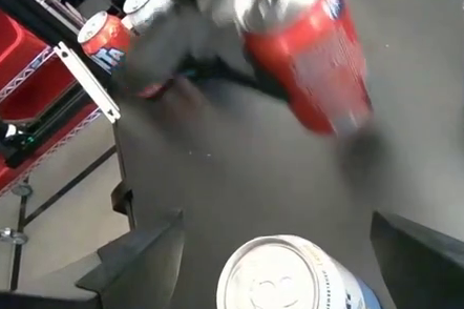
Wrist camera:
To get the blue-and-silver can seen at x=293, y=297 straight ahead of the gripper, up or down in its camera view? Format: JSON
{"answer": "down"}
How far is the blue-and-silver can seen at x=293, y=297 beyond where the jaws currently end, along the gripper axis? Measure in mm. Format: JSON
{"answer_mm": 32}
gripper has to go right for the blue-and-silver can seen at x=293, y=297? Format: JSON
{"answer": true}
